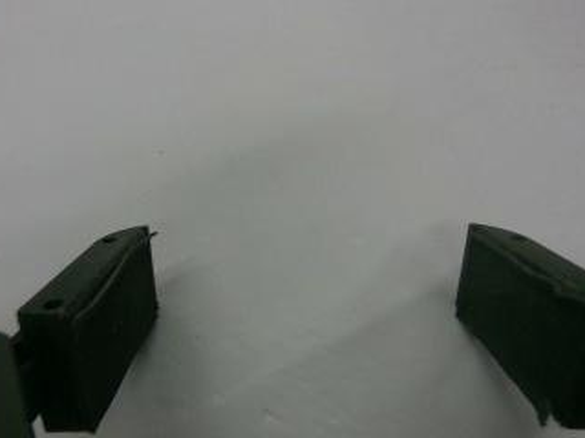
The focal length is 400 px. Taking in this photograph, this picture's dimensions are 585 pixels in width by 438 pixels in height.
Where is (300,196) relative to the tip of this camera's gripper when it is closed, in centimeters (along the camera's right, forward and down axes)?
(-0.3, 0.4, -1.4)

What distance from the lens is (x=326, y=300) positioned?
103 millimetres

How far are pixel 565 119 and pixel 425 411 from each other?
0.360ft

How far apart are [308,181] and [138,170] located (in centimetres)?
5.2

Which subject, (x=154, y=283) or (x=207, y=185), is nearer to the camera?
(x=154, y=283)

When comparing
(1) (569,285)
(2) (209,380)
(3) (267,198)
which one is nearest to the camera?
(1) (569,285)

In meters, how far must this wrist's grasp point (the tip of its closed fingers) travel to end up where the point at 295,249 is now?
0.006

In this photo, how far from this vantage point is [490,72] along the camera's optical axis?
147 mm

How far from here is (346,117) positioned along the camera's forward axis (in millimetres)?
134

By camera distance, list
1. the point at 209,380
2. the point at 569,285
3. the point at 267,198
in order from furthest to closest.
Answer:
the point at 267,198 → the point at 209,380 → the point at 569,285

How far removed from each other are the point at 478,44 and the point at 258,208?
110 mm

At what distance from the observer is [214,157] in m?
0.12

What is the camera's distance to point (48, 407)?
0.198 ft

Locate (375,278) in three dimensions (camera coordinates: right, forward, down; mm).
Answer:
(22, 106, 16)

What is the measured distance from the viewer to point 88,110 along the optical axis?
130 mm

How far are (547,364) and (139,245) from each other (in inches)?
3.01

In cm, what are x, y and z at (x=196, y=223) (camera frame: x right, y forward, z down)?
(-2.7, 11.2, 0.1)

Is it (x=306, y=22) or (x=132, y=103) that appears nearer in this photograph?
(x=132, y=103)

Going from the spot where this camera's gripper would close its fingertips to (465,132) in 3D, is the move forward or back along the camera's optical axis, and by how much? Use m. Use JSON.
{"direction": "forward", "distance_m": 0.019}

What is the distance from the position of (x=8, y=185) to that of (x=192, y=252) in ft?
0.20

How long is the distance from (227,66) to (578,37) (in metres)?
0.14

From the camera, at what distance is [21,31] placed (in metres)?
0.15

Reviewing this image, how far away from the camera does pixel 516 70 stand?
14.8 cm

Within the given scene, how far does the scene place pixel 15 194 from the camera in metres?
0.11

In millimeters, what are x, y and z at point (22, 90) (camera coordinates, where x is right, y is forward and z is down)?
(-94, 134, -45)

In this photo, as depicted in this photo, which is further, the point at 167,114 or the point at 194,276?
the point at 167,114

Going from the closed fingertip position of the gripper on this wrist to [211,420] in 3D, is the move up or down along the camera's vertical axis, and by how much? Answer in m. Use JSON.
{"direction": "down", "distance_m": 0.038}
